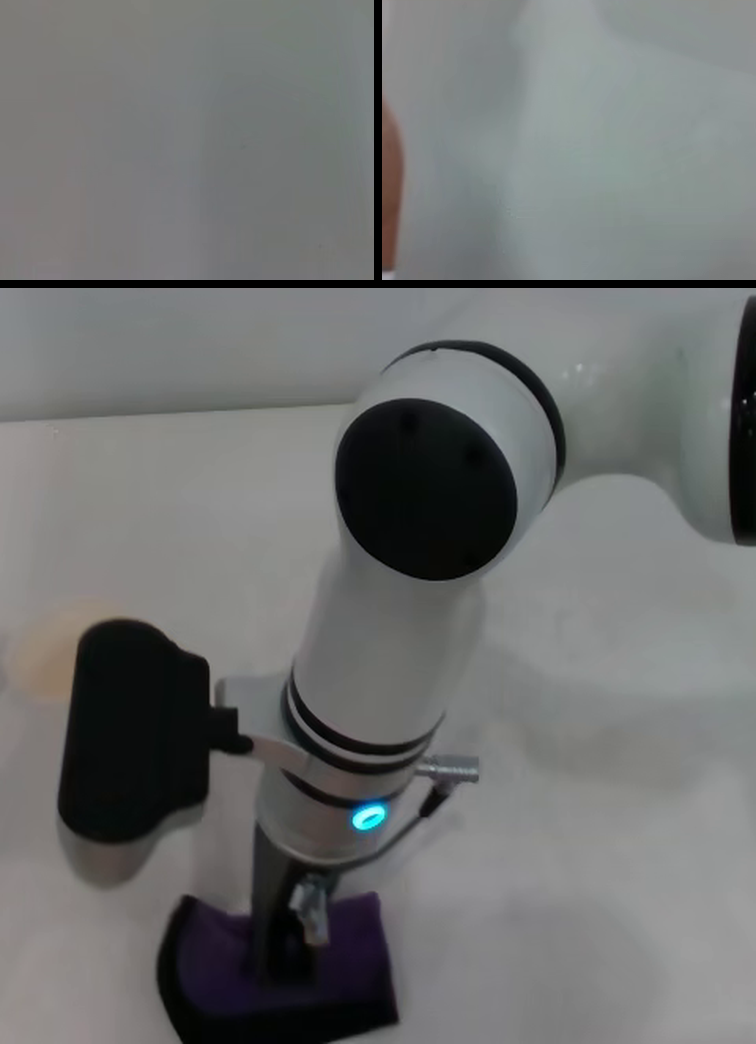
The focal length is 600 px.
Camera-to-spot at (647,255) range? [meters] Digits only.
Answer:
0.220
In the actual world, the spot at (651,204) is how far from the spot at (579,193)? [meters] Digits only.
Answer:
0.028
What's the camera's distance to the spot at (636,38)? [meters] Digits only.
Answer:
0.249
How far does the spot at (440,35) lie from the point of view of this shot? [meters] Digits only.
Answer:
0.264
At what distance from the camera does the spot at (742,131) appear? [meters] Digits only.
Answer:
0.228
